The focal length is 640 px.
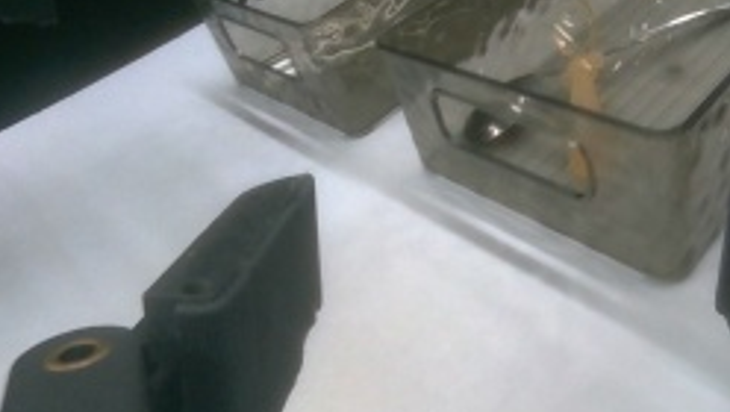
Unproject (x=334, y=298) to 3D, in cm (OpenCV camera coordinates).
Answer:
(-1.2, 4.1, 29.1)

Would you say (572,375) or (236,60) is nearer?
(572,375)

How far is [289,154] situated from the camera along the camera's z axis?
0.39 m

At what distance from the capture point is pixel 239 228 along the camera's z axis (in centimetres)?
8.3

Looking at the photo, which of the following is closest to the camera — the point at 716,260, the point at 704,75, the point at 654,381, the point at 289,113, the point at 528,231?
the point at 654,381

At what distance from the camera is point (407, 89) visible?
0.29m

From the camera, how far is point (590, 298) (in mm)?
244

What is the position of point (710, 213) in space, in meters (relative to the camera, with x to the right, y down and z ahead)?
(0.130, 0.003, 0.226)

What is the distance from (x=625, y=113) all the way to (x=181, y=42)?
38.6 centimetres

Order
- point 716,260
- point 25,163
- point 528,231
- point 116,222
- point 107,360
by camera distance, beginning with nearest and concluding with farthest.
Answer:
point 107,360 < point 716,260 < point 528,231 < point 116,222 < point 25,163

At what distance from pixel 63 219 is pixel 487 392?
0.29 metres

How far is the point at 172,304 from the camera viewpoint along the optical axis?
0.227 ft

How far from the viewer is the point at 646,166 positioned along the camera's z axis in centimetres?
20.1

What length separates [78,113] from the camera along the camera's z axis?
51.6 centimetres

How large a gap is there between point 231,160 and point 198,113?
0.07 m

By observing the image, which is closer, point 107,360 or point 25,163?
point 107,360

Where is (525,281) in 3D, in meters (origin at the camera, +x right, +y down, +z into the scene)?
(0.067, 0.031, 0.261)

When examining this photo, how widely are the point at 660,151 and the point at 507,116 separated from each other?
0.07 metres

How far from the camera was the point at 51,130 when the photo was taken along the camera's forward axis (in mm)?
506

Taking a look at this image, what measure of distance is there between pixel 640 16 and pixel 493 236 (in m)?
0.19

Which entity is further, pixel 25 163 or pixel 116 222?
pixel 25 163

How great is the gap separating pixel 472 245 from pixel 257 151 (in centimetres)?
16.8

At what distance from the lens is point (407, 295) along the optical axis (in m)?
0.28
